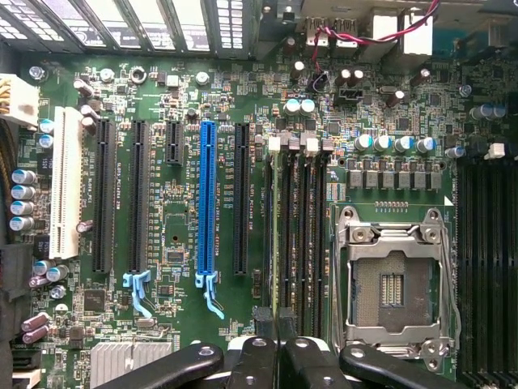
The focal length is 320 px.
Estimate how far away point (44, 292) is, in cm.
19.0
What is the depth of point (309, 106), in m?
0.194
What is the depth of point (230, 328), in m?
0.196
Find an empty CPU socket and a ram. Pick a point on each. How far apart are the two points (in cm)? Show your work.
Empty CPU socket: at (392, 284), depth ≈ 20.0 cm
Ram: at (273, 236), depth ≈ 19.5 cm
Difference across the image ≈ 8.2 cm
Depth difference = 20.0 − 19.5 = 0.5 cm
Distance = √(difference across the image² + depth difference²) = √(8.2² + 0.5²) = 8.2 cm
